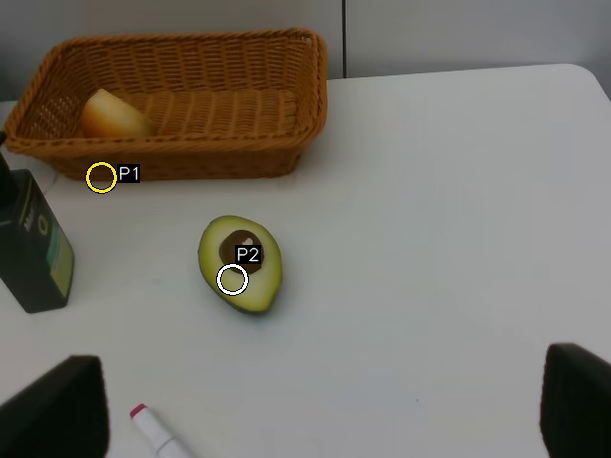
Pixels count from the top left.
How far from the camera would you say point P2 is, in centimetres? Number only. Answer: 43.7
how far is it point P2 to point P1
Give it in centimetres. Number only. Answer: 21.4
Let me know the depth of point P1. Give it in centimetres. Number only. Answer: 56.8
